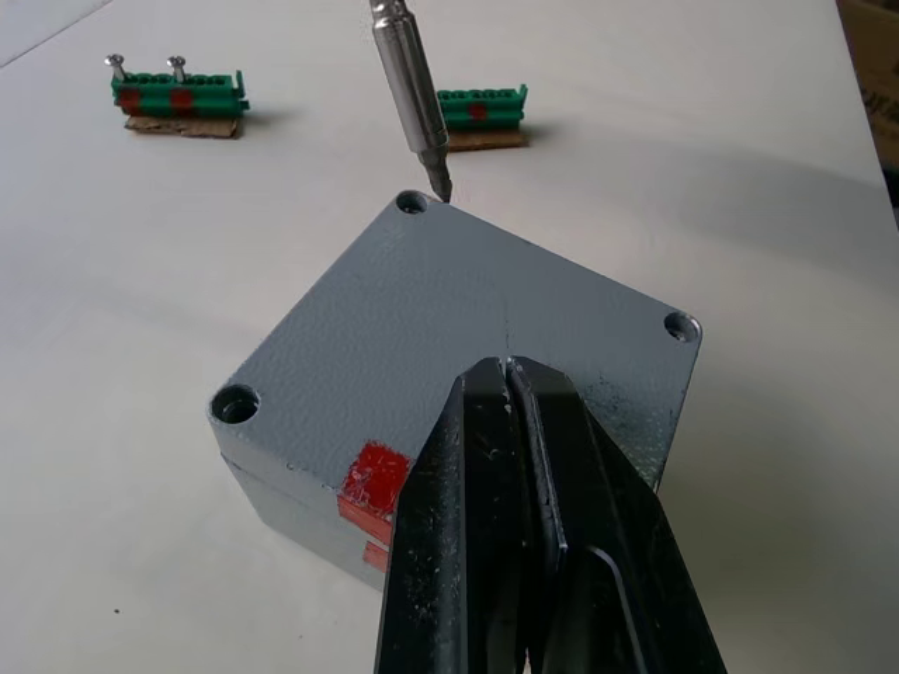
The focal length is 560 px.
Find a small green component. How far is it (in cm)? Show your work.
Location: (479, 108)
Edge pixels: (482, 90), (485, 128)
Apparent span = sqrt((485 - 482)^2 + (128 - 90)^2) = 38 px
Physical span ≈ 1.6 cm
Distance = focal length * physical span / apparent span = 560 * 1.6 / 38 = 23.6 cm
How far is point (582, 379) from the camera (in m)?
0.110
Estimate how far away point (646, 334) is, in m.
0.118
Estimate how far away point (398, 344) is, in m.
0.110
